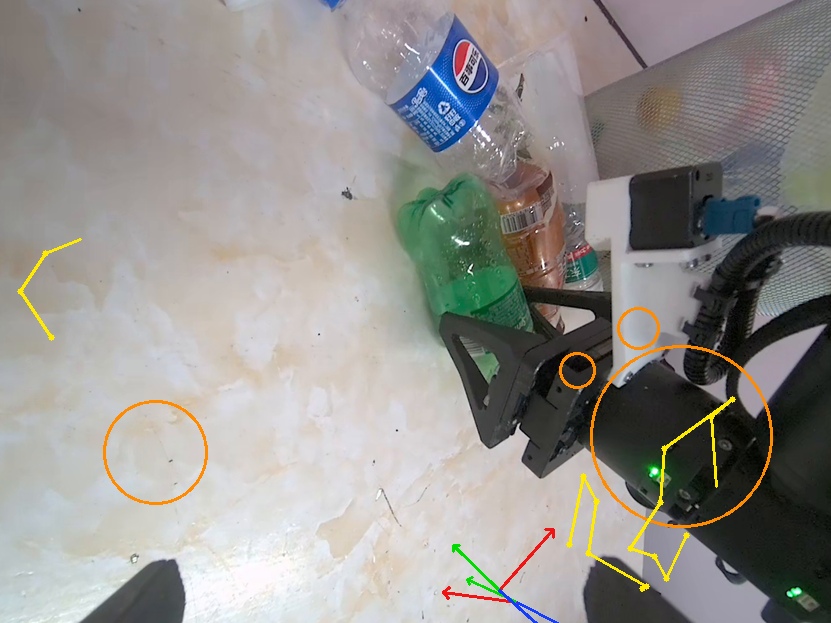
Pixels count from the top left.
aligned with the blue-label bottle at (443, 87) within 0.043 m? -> no
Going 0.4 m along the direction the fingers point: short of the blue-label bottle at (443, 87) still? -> no
